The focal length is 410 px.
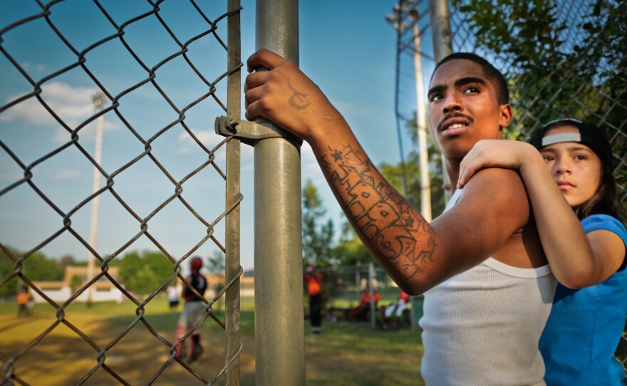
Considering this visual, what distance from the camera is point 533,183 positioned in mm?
1218

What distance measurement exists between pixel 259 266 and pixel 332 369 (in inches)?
253

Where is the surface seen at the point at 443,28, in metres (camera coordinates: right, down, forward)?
(0.97, -1.23, 3.07)

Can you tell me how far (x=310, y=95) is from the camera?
3.23 ft

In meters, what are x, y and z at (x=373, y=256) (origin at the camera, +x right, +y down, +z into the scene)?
(0.15, 0.16, 1.02)

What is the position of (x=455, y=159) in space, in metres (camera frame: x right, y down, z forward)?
(0.61, -0.15, 1.76)

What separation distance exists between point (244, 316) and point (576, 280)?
2065 cm

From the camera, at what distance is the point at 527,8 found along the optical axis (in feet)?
10.5

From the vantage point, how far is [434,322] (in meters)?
1.49

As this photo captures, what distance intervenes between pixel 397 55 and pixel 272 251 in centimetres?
390

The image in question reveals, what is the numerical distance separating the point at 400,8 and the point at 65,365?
9048 millimetres

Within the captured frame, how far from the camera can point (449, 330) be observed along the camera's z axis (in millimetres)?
1414

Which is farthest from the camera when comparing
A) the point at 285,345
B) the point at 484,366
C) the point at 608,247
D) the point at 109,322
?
the point at 109,322

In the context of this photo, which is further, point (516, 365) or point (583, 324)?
point (583, 324)

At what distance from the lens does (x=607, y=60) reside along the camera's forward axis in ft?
9.59

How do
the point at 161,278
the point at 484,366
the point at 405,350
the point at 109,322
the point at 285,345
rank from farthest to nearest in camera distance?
the point at 161,278 → the point at 109,322 → the point at 405,350 → the point at 484,366 → the point at 285,345

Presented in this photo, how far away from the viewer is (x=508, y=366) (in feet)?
4.35

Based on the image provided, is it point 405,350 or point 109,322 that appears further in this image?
point 109,322

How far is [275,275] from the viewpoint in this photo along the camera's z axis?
0.98 meters

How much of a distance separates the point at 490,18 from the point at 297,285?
3.09 meters

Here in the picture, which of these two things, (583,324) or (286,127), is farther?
(583,324)

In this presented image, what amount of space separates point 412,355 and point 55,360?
7609mm

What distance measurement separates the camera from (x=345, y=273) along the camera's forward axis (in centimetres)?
1738
